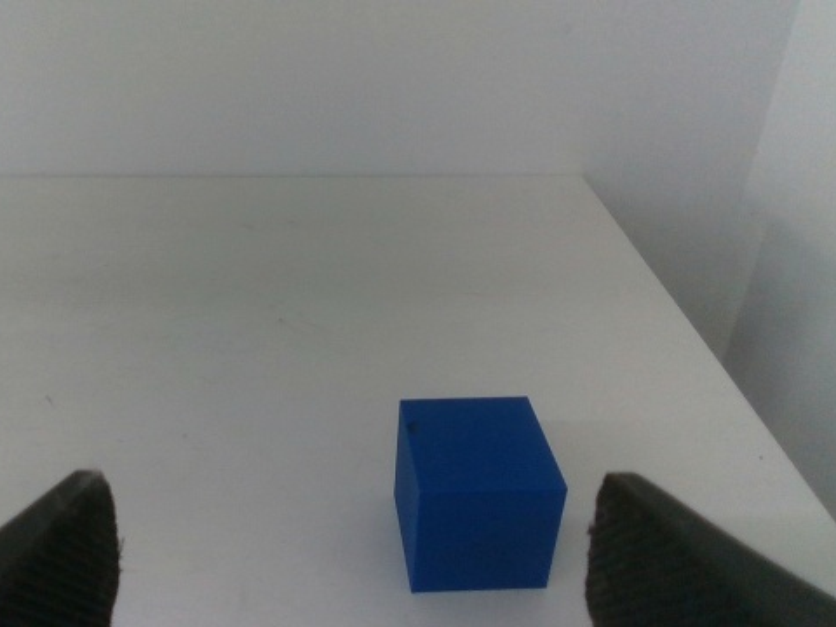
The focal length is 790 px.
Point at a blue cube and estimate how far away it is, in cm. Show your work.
Location: (479, 493)
Edge pixels: (478, 400), (482, 588)
Apparent span = sqrt((482 - 478)**2 + (588 - 400)**2) = 188 px
Real span ~ 6.7 cm
Depth = focal length * real span / apparent span = 790 * 6.7 / 188 = 28.2 cm
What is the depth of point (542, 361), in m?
0.408
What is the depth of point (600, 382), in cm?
39.2
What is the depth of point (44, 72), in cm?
59.9
